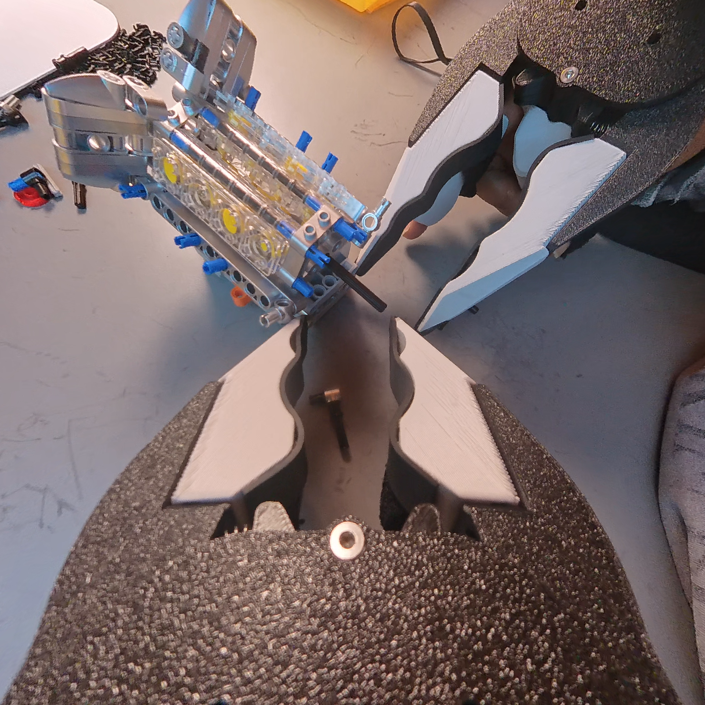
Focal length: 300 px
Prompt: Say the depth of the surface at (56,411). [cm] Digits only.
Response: 13.4

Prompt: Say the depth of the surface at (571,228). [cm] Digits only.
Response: 12.0

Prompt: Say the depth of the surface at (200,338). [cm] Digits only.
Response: 15.7

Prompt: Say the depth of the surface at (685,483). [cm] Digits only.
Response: 16.0

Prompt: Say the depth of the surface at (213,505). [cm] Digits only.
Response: 6.2

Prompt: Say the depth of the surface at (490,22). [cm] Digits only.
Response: 13.0

